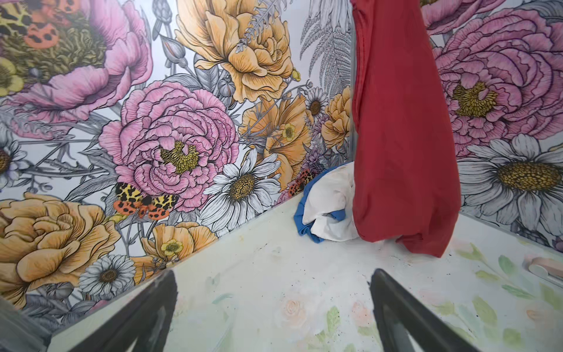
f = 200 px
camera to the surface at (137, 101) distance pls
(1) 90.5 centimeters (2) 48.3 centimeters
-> (2)
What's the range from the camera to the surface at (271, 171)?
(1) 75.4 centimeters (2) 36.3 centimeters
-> (1)
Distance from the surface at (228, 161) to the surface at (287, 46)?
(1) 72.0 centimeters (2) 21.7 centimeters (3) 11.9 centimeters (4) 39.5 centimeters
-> (4)
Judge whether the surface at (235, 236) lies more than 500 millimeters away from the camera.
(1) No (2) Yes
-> (2)
